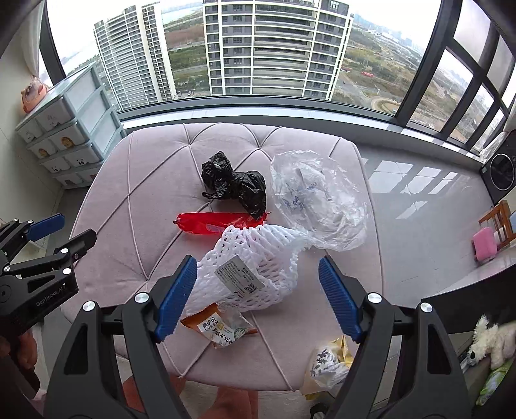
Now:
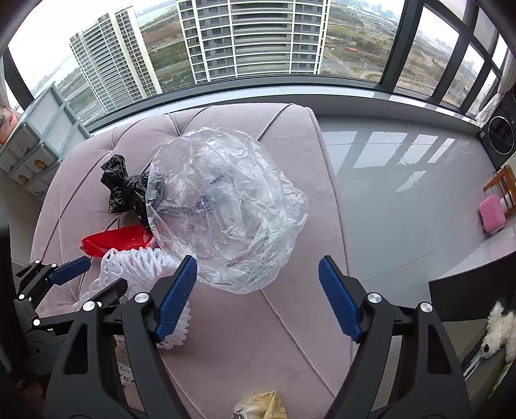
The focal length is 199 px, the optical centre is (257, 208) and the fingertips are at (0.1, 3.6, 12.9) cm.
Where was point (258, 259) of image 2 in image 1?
[344, 237]
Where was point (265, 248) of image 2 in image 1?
[348, 231]
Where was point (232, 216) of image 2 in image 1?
[323, 211]
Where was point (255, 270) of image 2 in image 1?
[342, 244]
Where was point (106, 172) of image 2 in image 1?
[214, 164]
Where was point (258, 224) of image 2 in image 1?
[340, 217]
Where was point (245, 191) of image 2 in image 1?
[334, 196]
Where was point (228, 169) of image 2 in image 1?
[318, 181]
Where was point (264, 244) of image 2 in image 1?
[348, 228]
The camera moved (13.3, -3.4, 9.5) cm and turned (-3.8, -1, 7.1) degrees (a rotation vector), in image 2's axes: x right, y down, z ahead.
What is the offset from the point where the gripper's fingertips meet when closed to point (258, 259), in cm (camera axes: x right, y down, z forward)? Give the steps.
In image 1: (344, 237)
Lens distortion: too large to triangulate
Estimated depth ≈ 16.5 cm
Right of the camera = (x - centre x) * depth / focal length = (258 - 257) * 16.5 / 199 = 0.1 cm
Down from the camera = (y - centre y) * depth / focal length = (259 - 208) * 16.5 / 199 = 4.2 cm
Offset = (right, down, depth) - fingertips = (0.1, 4.2, 16.5) - (0.1, 3.6, 12.9) = (0.0, 0.6, 3.6) cm
Would the fingertips close on that exact spot? no
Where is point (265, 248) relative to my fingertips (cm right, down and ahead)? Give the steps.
In image 1: (348, 231)
Lens distortion: too large to triangulate
Estimated depth ≈ 16.7 cm
Right of the camera = (x - centre x) * depth / focal length = (265 - 257) * 16.7 / 199 = 0.7 cm
Down from the camera = (y - centre y) * depth / focal length = (248 - 208) * 16.7 / 199 = 3.4 cm
Offset = (right, down, depth) - fingertips = (0.7, 3.4, 16.7) - (0.1, 3.6, 12.9) = (0.6, -0.2, 3.8) cm
Would the fingertips close on that exact spot? no
